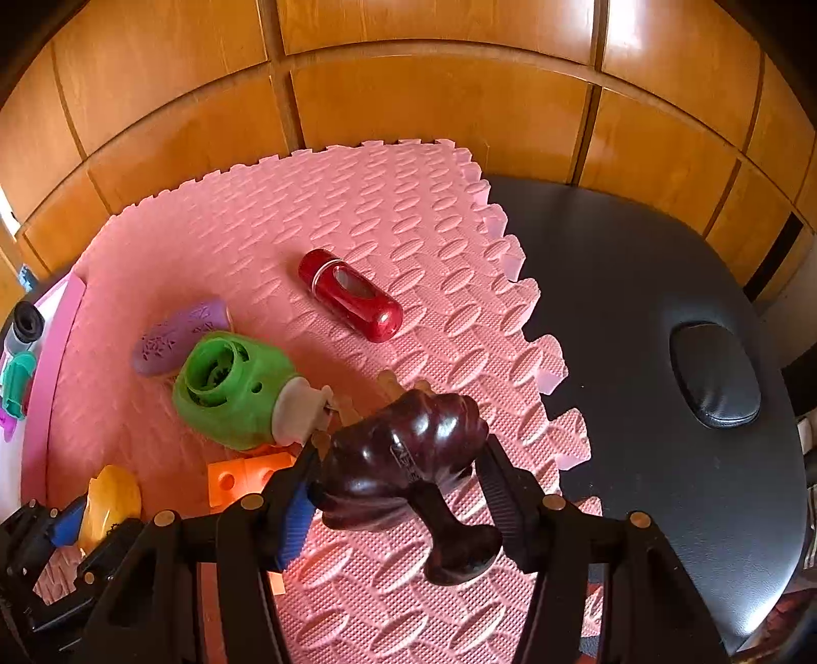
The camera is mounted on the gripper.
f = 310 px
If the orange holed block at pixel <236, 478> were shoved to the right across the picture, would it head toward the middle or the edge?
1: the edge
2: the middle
2
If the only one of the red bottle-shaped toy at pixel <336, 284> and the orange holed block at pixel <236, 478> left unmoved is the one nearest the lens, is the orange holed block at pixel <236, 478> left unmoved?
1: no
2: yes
2
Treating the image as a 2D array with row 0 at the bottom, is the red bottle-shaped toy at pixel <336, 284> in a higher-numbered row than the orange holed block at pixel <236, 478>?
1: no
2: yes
2
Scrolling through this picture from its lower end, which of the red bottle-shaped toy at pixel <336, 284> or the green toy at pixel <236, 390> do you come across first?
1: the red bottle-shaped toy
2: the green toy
2
